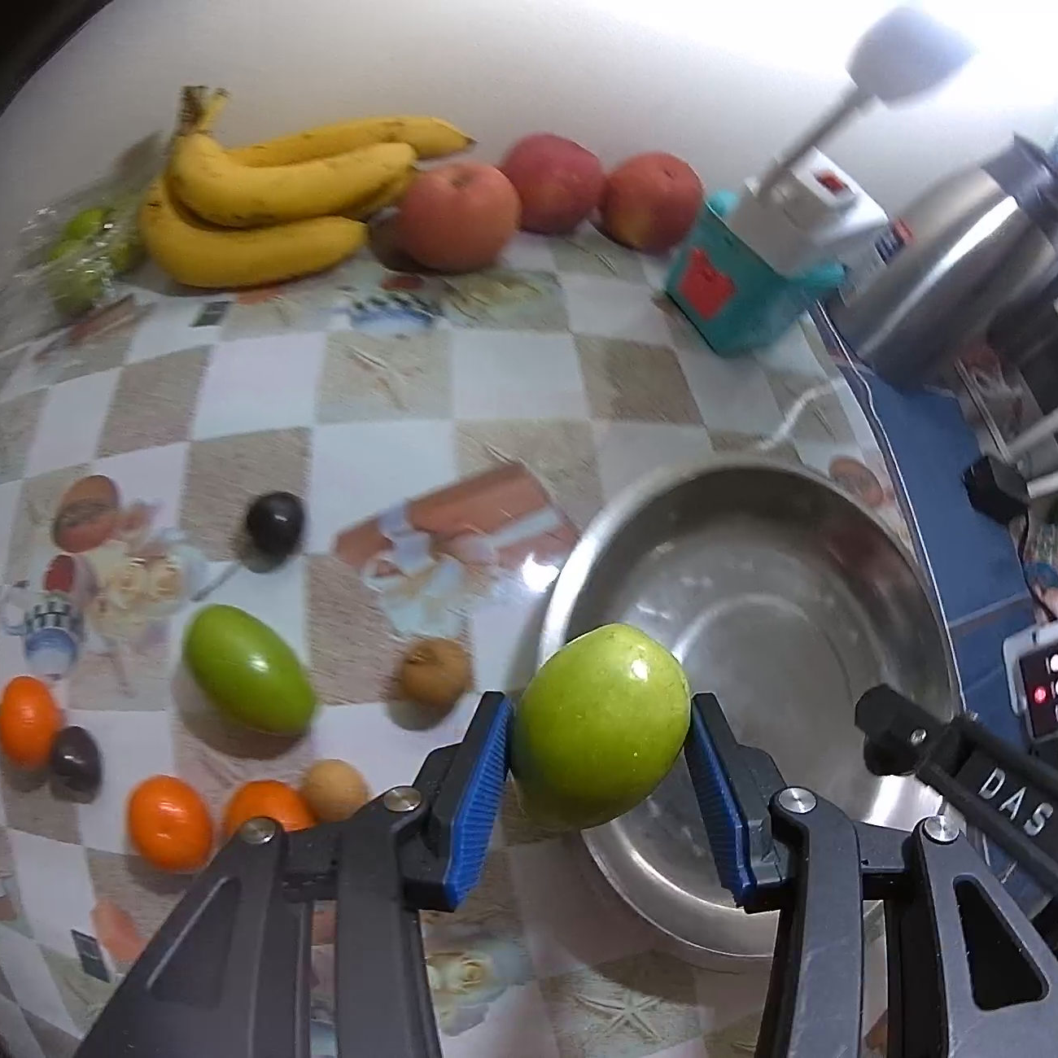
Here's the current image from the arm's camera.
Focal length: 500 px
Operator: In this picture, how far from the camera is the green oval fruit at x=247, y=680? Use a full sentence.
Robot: As far as I can tell, the green oval fruit at x=247, y=680 is 13.3 centimeters from the camera.
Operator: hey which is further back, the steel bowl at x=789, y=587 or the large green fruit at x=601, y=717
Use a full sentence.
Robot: Of the steel bowl at x=789, y=587 and the large green fruit at x=601, y=717, the one sitting further away is the steel bowl.
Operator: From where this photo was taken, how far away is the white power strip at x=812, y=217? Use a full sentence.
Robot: The camera is separated from the white power strip at x=812, y=217 by 17.4 centimeters.
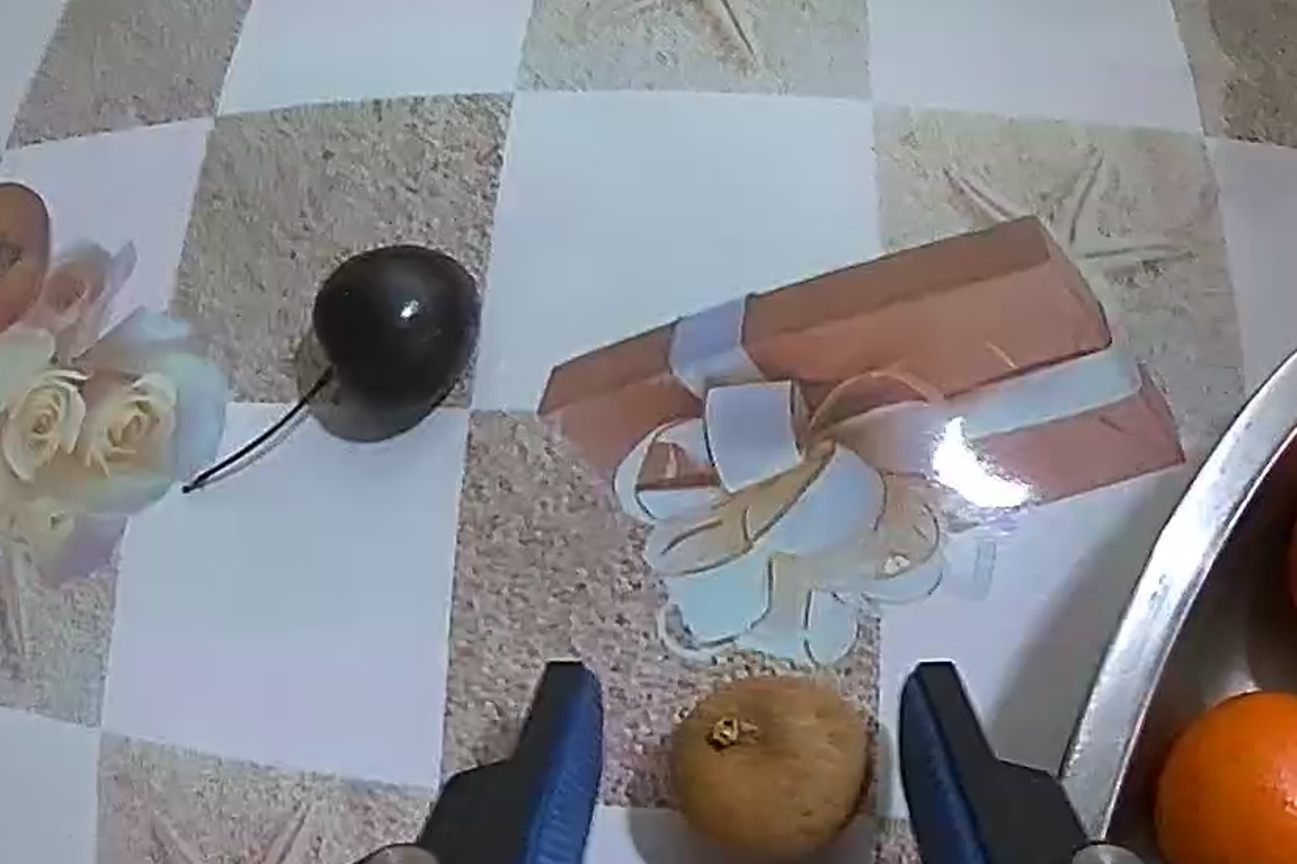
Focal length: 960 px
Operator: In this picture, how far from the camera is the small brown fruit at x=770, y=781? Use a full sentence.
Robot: As far as I can tell, the small brown fruit at x=770, y=781 is 11.6 centimeters from the camera.
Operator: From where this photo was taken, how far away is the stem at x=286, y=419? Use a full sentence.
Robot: The camera is separated from the stem at x=286, y=419 by 15.3 centimeters.
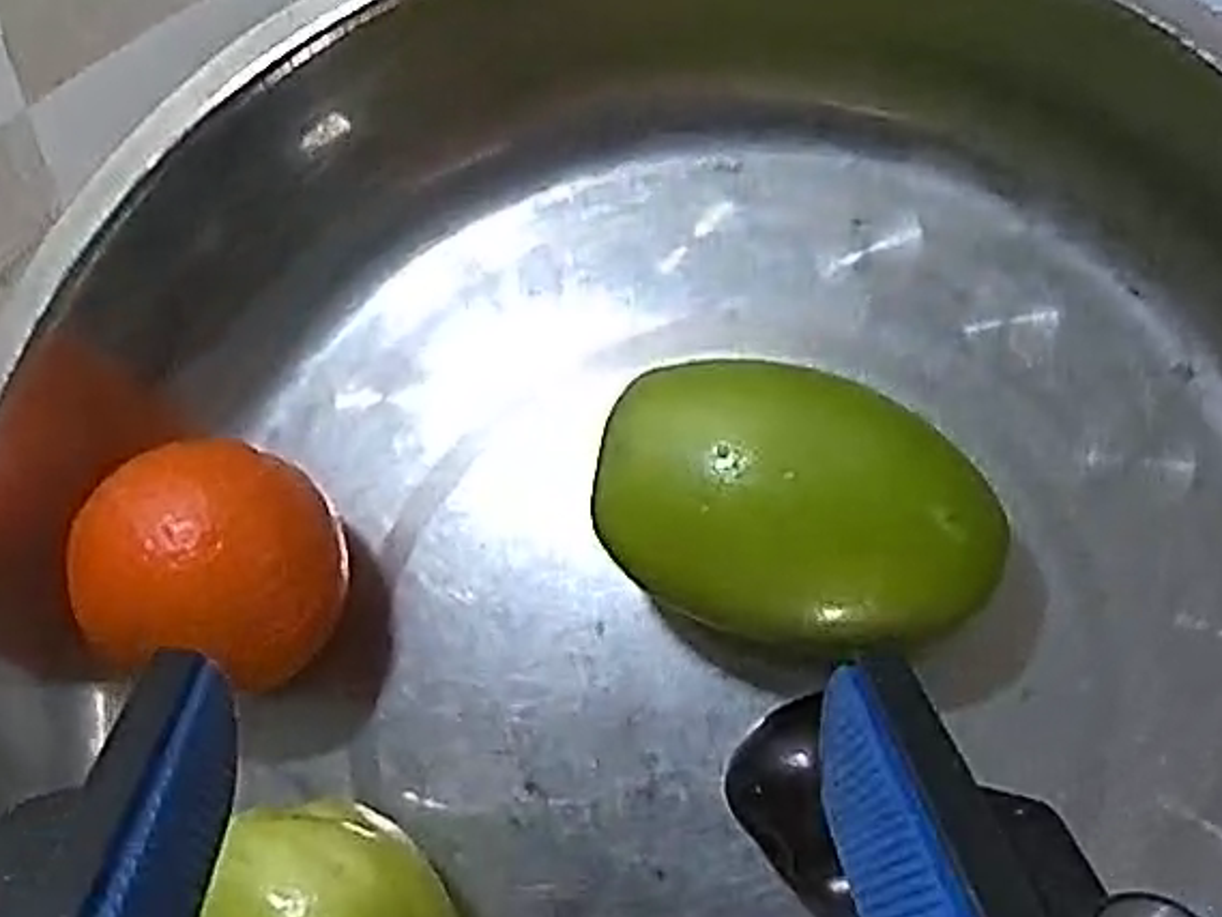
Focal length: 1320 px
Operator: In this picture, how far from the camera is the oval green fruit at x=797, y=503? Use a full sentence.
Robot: As far as I can tell, the oval green fruit at x=797, y=503 is 16.1 centimeters from the camera.
